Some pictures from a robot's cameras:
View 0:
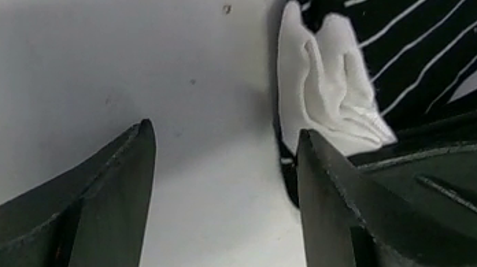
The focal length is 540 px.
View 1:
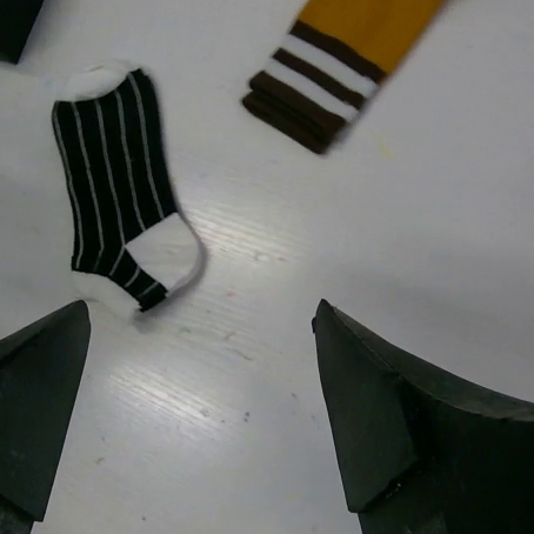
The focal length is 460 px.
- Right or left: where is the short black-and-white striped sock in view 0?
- right
